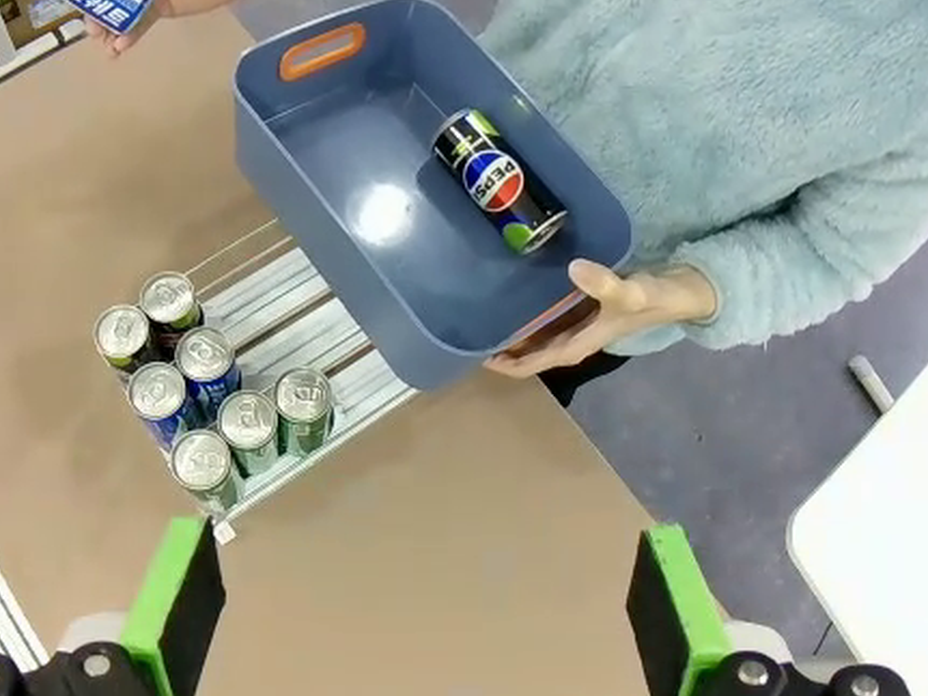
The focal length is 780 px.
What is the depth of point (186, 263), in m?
0.849
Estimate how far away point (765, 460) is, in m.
1.815
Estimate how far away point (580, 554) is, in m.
0.772
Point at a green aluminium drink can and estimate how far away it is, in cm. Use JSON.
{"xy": [300, 391], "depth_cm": 66.2}
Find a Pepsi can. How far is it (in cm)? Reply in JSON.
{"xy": [522, 207], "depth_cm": 60.6}
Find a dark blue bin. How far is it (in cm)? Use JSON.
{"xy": [343, 100], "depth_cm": 65.9}
